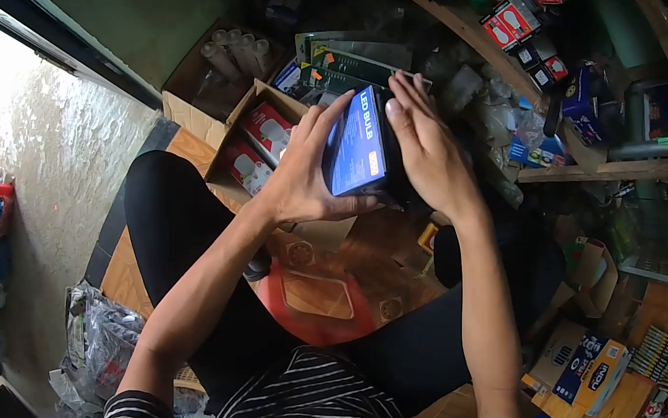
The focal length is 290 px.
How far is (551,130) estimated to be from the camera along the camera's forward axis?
448mm

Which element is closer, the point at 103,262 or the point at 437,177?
the point at 437,177

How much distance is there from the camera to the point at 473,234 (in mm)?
255

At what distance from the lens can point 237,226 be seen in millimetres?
323

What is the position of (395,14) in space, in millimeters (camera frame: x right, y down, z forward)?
(144, -454, 557)

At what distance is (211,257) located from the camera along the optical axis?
310 mm

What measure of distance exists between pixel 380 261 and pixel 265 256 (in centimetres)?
42.3

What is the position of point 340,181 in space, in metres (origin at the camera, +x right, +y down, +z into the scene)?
(0.007, -0.029, 0.310)

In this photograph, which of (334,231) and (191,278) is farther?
(334,231)

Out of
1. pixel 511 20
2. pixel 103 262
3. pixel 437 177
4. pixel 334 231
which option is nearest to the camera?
pixel 437 177

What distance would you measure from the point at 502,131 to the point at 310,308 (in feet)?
2.818

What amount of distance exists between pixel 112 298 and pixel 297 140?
1.028 meters

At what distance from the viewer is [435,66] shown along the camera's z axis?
0.724m

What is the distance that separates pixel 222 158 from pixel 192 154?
0.342 meters

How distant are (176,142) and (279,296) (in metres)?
0.632

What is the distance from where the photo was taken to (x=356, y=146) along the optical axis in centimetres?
29.4

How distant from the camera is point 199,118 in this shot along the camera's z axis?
68.8 cm

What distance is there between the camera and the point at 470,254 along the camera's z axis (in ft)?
0.869

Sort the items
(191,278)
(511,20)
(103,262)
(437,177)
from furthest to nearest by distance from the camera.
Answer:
(103,262) > (511,20) > (191,278) > (437,177)

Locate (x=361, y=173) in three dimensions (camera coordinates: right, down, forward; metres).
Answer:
(0.027, -0.035, 0.286)

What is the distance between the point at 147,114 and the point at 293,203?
940 millimetres

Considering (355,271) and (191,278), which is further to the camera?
(355,271)

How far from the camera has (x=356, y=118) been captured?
29.7 cm
